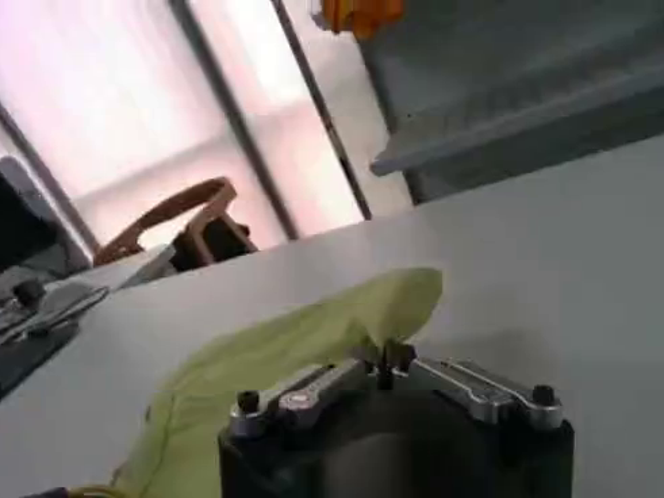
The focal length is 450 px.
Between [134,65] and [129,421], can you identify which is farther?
[134,65]

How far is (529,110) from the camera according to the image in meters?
0.963

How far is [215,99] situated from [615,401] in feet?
6.309

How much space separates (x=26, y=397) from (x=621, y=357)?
644 mm

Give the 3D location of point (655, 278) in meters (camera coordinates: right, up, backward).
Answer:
(0.207, -0.018, -0.268)

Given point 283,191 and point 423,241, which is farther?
point 283,191

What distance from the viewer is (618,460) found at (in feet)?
0.603

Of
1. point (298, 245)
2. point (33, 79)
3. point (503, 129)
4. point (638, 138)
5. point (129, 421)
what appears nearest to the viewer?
point (129, 421)

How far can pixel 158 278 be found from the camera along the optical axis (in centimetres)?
98.3

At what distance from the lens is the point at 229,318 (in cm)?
51.4

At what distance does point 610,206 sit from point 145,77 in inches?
80.19

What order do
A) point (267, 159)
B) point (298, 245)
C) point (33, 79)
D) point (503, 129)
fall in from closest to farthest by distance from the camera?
point (298, 245) → point (503, 129) → point (267, 159) → point (33, 79)

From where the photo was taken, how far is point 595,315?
26.4cm

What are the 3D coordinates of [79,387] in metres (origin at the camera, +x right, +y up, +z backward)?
(-0.285, -0.157, -0.527)

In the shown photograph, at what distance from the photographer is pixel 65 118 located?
7.391ft

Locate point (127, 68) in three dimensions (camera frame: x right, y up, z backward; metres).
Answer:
(-0.866, 0.768, -1.992)

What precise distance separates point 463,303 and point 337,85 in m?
1.486

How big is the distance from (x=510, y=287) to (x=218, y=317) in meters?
0.338

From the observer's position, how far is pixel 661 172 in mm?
377

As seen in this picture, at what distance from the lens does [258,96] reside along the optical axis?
1.828 meters

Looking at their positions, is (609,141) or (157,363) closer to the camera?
(157,363)

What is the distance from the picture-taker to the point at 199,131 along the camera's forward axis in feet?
6.635

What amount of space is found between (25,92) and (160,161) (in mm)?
741
